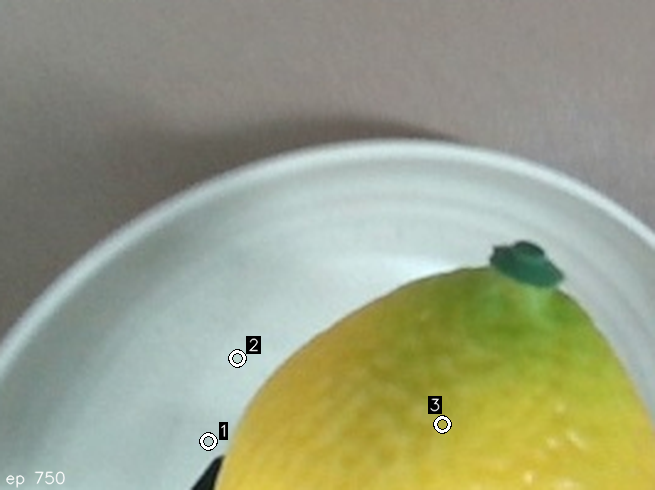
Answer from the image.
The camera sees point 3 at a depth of 4.5 inches.
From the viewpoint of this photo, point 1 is 9.2 inches away.
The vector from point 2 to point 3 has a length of 4.8 inches.
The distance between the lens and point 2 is 9.1 inches.
